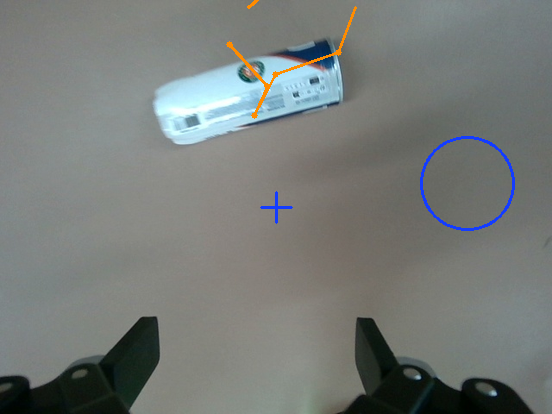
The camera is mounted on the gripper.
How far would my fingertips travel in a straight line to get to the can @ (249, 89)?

27.4 cm

